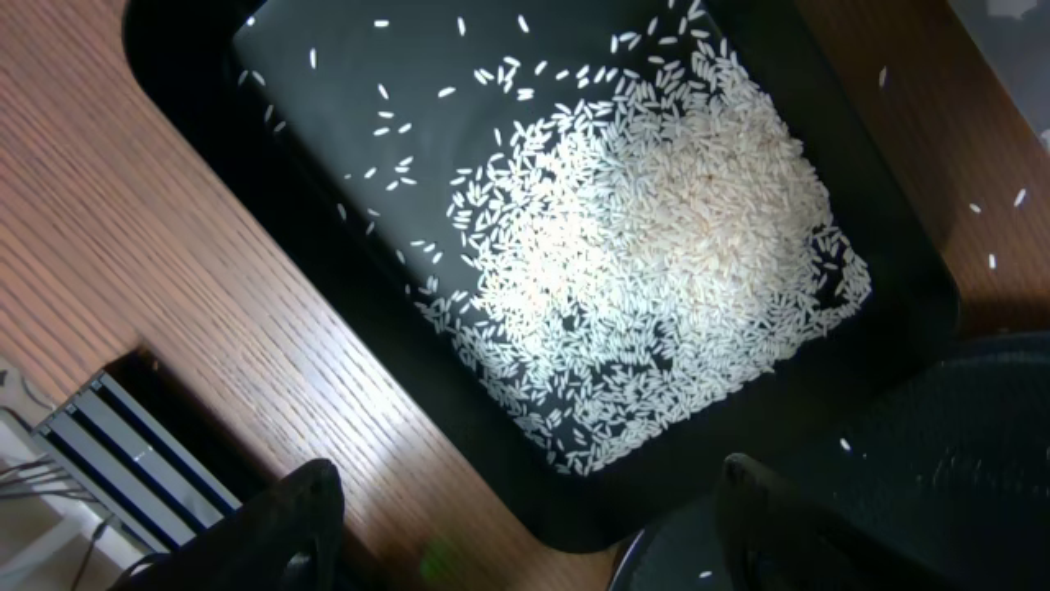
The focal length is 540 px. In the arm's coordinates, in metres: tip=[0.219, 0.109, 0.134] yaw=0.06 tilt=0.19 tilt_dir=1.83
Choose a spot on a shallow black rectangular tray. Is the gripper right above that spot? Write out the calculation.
Shallow black rectangular tray: pixel (581, 511)
Going straight down, the gripper lands at: (537, 285)
Gap right in the picture ≈ 0.023 m
Gap up in the picture ≈ -0.103 m
Picture right, in the arm's axes = (cos(yaw), sin(yaw)) = (cos(0.06), sin(0.06)) = (0.998, 0.060)
Picture up, in the arm's axes = (-sin(yaw), cos(yaw)) = (-0.060, 0.998)
Move = gap right × picture right + gap up × picture up = 0.023 × (0.998, 0.060) + (-0.103) × (-0.060, 0.998) = (0.029, -0.101) m
Target = tip + move = (0.219, 0.109) + (0.029, -0.101) = (0.248, 0.008) m
Distance to move = √(0.029² + (-0.101)²) = 0.105 m
Lined up (within 0.02 m)? 0.105 ≥ 0.02, so no
